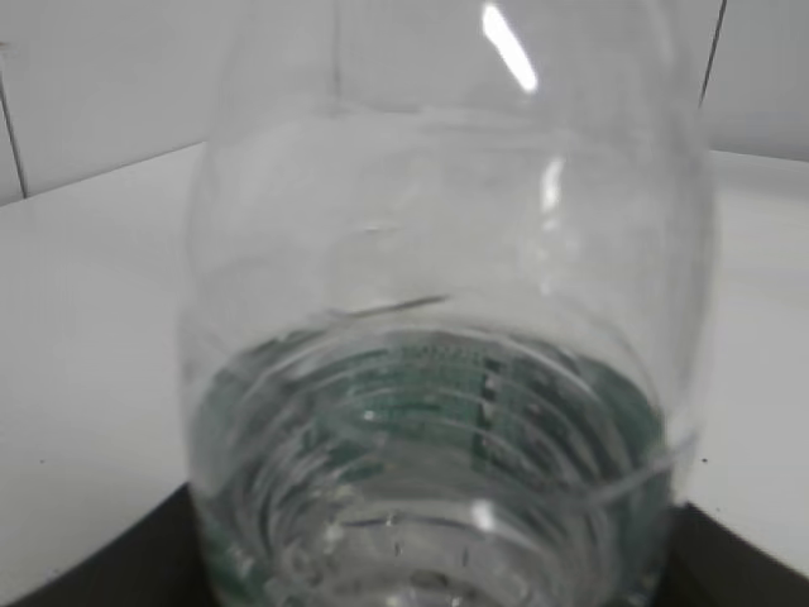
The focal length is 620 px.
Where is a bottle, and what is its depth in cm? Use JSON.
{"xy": [450, 237], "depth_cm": 38.7}
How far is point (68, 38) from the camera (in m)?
0.417
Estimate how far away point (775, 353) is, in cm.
27.8
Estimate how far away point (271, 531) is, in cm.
11.0
